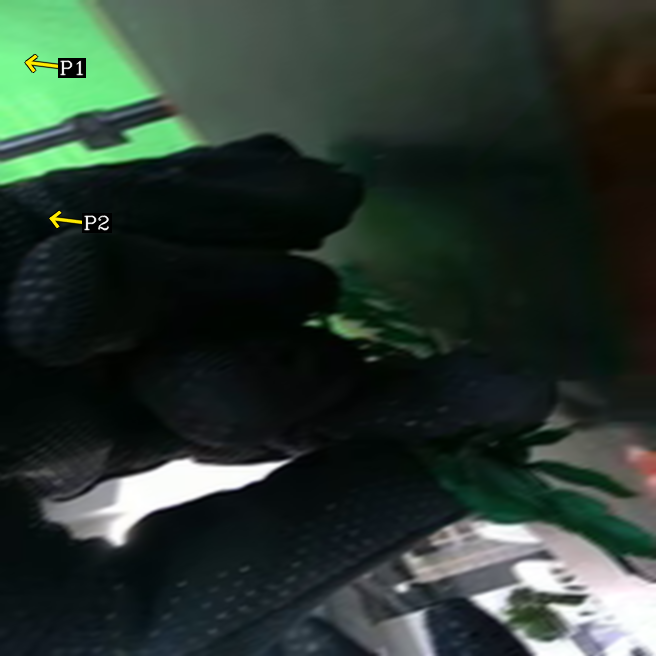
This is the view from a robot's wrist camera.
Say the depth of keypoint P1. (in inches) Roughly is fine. About 38 inches
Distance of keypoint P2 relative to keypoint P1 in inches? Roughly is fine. About 50 inches
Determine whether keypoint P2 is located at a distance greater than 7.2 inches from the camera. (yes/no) No
